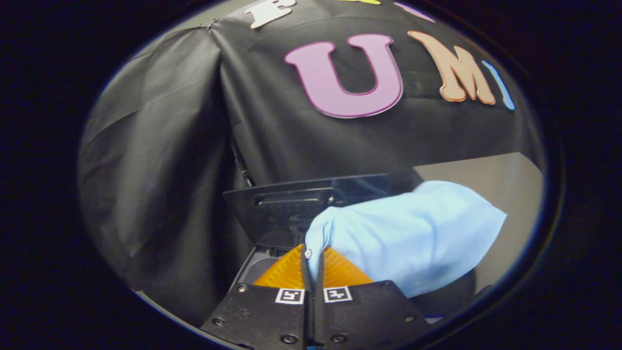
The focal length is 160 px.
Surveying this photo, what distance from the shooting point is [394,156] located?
397 mm

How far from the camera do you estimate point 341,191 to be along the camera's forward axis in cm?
24.7

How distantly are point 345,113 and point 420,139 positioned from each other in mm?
220

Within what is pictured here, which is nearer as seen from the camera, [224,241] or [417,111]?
[417,111]

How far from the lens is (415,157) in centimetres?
37.9

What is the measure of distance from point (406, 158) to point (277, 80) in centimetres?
44.3

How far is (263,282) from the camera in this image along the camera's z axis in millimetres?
78

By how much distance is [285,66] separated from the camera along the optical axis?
1.074ft

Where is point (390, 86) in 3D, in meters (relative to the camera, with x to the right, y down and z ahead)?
(0.189, -0.271, 0.297)

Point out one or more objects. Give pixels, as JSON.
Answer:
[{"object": "light blue cloth", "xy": [413, 234]}]

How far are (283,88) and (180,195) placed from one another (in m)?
0.442

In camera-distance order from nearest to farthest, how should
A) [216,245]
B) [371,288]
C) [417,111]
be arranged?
[371,288] < [417,111] < [216,245]

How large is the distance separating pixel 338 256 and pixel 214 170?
0.451 m

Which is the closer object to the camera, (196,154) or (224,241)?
(196,154)

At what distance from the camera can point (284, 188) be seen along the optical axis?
28.0cm

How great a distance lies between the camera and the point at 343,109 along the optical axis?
370 mm

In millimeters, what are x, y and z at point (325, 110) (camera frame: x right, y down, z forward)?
(28, -217, 383)

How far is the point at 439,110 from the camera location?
0.937ft
